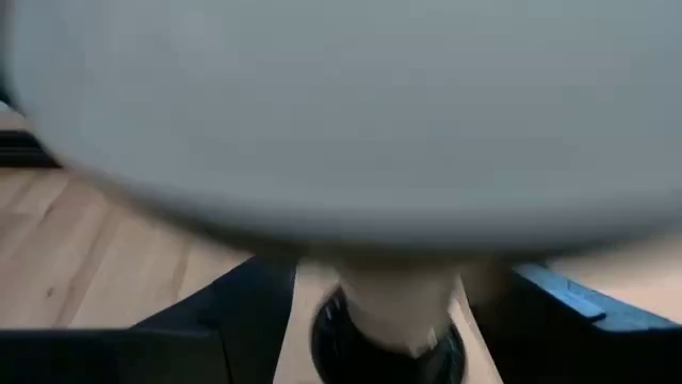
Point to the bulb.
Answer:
[319,117]

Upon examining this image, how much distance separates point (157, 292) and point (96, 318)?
53mm

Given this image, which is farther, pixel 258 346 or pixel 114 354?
pixel 258 346

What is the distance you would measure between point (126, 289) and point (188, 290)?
60 mm

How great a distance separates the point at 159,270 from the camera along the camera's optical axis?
37.5 centimetres

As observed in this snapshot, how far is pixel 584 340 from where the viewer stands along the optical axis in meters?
0.06

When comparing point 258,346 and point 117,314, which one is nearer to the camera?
point 258,346

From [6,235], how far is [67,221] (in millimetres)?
53

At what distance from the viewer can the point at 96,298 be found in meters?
0.34

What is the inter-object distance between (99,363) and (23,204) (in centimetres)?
53.2

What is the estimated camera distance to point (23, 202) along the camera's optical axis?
0.42 meters

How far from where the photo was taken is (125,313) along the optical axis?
33.0 centimetres

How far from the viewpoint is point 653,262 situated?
56.0 centimetres

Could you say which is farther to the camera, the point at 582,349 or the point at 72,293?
the point at 72,293

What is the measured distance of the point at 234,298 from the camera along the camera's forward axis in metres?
0.07

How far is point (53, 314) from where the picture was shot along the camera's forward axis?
0.32m

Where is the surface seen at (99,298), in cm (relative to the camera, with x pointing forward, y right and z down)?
(33.7, -24.3, 10.3)

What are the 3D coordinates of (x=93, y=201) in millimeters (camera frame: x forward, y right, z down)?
(443, -328, 10)
